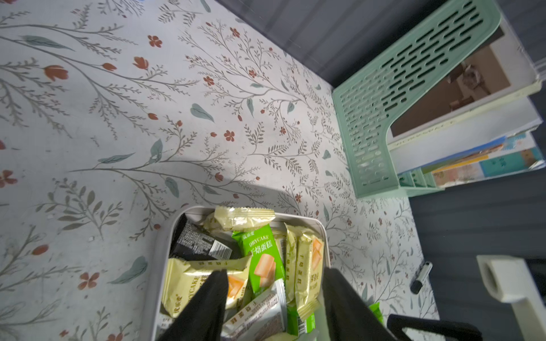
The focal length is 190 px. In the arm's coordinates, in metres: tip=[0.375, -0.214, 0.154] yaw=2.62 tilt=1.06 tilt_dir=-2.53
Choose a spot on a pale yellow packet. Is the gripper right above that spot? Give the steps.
Pale yellow packet: pixel (189, 280)
Where the gripper would land: (203, 273)
Error right in the image: about -0.010 m
Error up in the image: about -0.005 m
Image right, in the arm's axes = (cos(yaw), sin(yaw)) = (cos(2.62), sin(2.62)) = (-0.867, 0.498)
Image up, in the arm's axes = (-sin(yaw), cos(yaw)) = (-0.498, -0.867)
Move = error right * image right + error up * image up = -0.010 * (-0.867, 0.498) + (-0.005) * (-0.498, -0.867) = (0.011, -0.001) m
Goal = tip + move = (0.375, -0.214) + (0.011, -0.001) = (0.386, -0.215) m
Length of the move = sqrt(0.011^2 + (-0.001)^2) = 0.011 m
Lined up (within 0.02 m)? 0.011 < 0.02, so yes
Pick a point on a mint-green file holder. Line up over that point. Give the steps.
Mint-green file holder: pixel (366, 118)
Where the gripper would land: (203, 273)
Error right in the image: about 0.298 m
Error up in the image: about 0.277 m
Image right, in the arm's axes = (cos(yaw), sin(yaw)) = (cos(2.62), sin(2.62)) = (-0.867, 0.498)
Image up, in the arm's axes = (-sin(yaw), cos(yaw)) = (-0.498, -0.867)
Move = error right * image right + error up * image up = 0.298 * (-0.867, 0.498) + 0.277 * (-0.498, -0.867) = (-0.396, -0.092) m
Goal = tip + move = (0.375, -0.214) + (-0.396, -0.092) = (-0.021, -0.306) m
Length of the move = sqrt((-0.396)^2 + (-0.092)^2) = 0.407 m
Already lined up (within 0.02 m)? 0.407 >= 0.02, so no
